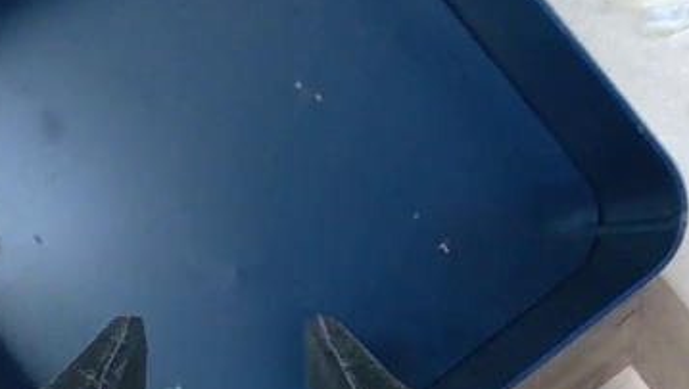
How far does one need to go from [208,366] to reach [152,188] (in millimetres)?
57

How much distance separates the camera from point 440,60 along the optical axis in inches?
10.39

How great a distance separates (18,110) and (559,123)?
0.535ft

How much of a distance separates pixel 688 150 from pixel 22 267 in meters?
0.21

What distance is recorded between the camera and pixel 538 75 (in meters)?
0.24

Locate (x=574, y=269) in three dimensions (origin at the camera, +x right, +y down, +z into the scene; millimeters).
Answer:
(68, 23, 261)

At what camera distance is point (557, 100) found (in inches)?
9.58

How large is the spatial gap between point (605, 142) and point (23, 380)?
0.18m

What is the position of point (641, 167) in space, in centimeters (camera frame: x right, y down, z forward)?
(7.4, -0.6, 22.2)

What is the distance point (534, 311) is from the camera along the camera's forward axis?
251mm

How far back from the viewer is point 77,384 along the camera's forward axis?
102 mm

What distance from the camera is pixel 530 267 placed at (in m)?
0.26

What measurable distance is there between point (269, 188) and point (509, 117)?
7.6 cm

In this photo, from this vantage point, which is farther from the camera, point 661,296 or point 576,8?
point 576,8

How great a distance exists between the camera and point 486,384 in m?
0.22

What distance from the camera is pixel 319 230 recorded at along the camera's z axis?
0.26 m

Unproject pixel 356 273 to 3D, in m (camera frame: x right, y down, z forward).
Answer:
(0.003, 0.024, 0.256)

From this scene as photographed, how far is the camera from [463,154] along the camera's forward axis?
10.33 inches

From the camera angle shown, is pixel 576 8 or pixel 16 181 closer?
pixel 16 181

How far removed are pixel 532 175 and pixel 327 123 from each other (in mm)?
64
